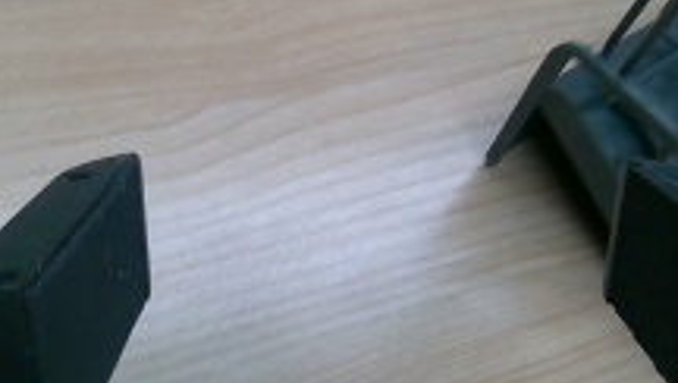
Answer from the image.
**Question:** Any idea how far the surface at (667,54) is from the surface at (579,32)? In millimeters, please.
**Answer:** The distance is about 61 millimeters.

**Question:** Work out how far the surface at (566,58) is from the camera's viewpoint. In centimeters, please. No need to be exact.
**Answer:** I'd estimate 18 centimeters.

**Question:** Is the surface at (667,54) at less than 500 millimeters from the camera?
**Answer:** yes

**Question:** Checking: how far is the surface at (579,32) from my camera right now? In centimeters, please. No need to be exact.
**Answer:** About 27 centimeters.

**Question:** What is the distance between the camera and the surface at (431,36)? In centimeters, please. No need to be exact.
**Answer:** 25 centimeters from the camera.

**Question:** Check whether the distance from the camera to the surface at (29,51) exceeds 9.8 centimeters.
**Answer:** yes

